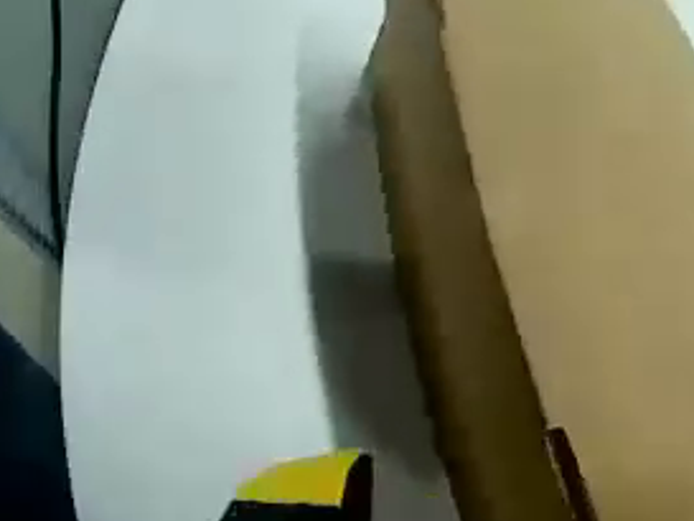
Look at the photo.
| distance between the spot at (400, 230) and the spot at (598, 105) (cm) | 9.3 |
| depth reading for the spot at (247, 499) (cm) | 9.8 |
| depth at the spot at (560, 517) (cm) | 11.4 |
